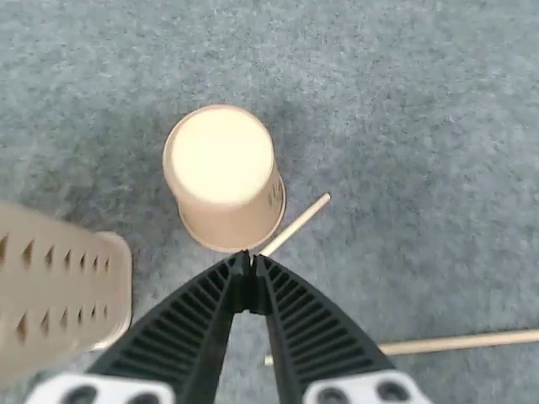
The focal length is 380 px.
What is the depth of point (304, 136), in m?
0.28
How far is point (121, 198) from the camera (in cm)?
26.7
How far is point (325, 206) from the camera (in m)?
0.27
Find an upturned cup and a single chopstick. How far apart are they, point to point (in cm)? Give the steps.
Upturned cup: at (223, 172), depth ≈ 18.4 cm
Single chopstick: at (295, 225), depth ≈ 26.4 cm
Offset in the image plane ≈ 4.9 cm
Depth offset = 26.4 − 18.4 = 8.0 cm
Total distance = √(offset in the image plane² + depth offset²) = √(4.9² + 8.0²) = 9.4 cm
